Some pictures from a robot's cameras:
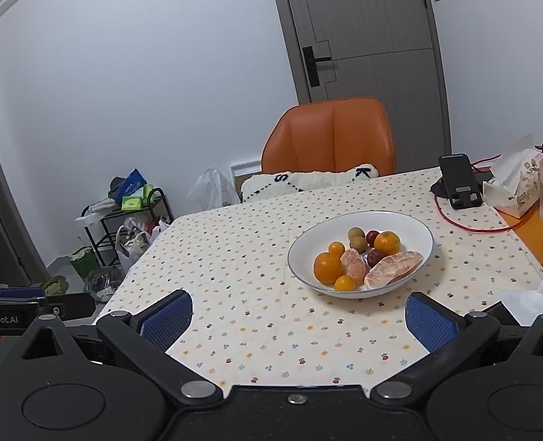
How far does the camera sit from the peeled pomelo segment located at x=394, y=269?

15.9 inches

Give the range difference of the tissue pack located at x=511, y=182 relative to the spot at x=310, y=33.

-48.0 inches

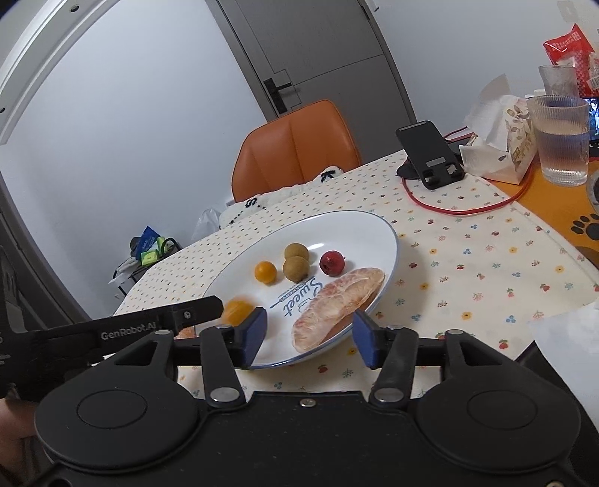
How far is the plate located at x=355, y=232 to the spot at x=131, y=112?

77.4 inches

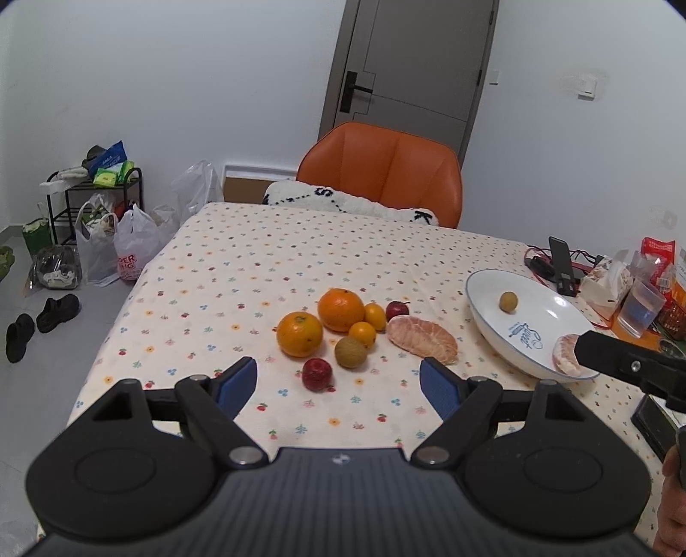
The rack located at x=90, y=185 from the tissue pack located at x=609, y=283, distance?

83.9 inches

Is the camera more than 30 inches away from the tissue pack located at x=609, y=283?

No

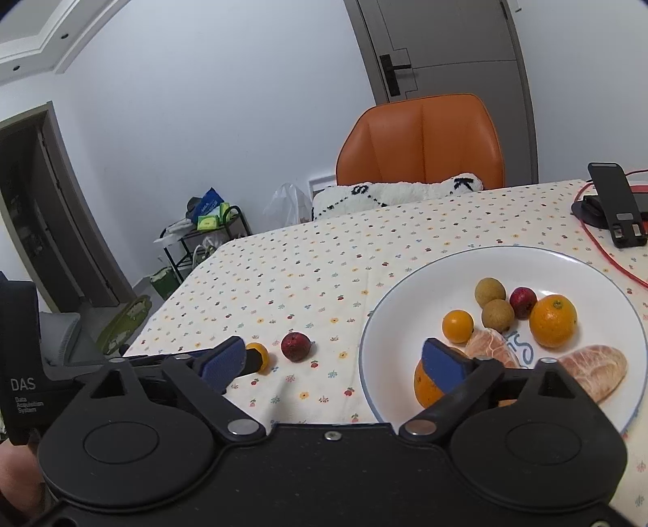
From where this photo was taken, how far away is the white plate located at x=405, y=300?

9.4 inches

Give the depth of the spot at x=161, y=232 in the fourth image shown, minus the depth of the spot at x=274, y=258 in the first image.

62.8 inches

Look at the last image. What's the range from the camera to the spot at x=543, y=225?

12.5 inches

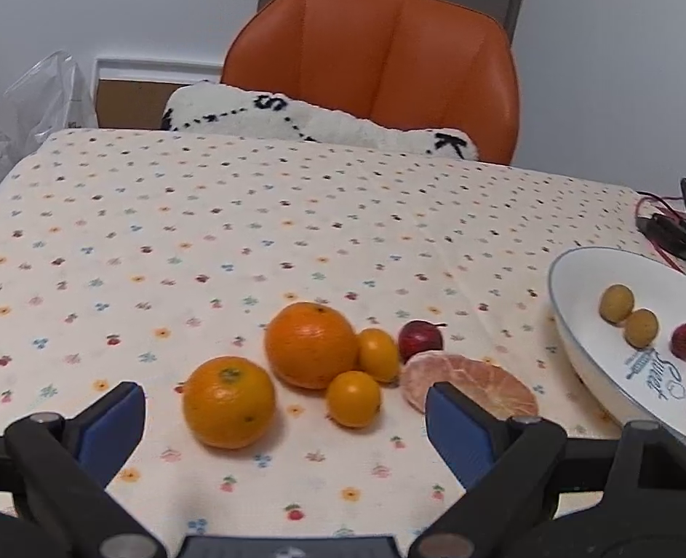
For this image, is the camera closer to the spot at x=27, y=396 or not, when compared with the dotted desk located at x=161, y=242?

Yes

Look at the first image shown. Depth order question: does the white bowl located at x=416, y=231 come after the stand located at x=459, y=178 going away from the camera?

No

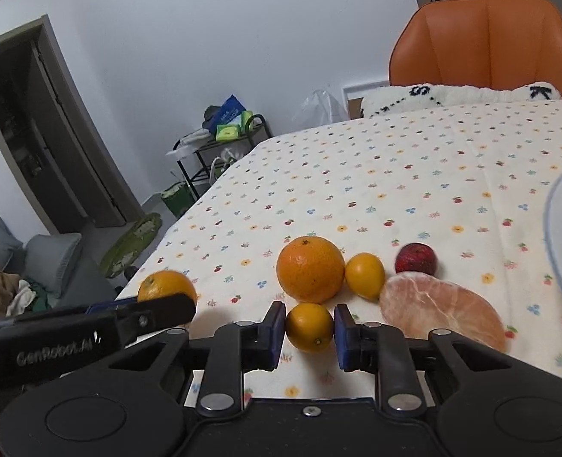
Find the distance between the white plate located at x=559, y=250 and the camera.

4.2 inches

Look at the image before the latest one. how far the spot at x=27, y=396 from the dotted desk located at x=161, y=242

5.9 inches

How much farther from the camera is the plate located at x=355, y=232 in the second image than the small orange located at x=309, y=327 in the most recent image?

6.3 inches

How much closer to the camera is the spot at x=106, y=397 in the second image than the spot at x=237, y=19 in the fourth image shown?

47.5 inches

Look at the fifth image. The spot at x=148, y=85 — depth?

59.2 inches

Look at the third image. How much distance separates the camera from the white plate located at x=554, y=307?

14.9 inches

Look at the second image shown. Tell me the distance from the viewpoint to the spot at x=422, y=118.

59.2 inches

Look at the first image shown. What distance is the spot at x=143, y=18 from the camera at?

67.0 inches

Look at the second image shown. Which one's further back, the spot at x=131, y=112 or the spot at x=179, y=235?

The spot at x=179, y=235

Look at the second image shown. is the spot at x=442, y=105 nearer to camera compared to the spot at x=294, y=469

No

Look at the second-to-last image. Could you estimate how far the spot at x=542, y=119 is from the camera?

63.5 inches

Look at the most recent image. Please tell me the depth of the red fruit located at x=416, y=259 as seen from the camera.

6.6 inches

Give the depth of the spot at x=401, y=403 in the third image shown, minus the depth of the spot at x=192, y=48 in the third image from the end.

-44.1 inches

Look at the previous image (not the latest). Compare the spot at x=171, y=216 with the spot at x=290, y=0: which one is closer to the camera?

The spot at x=171, y=216

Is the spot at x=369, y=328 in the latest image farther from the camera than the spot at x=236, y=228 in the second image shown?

No

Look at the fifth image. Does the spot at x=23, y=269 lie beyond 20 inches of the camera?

No

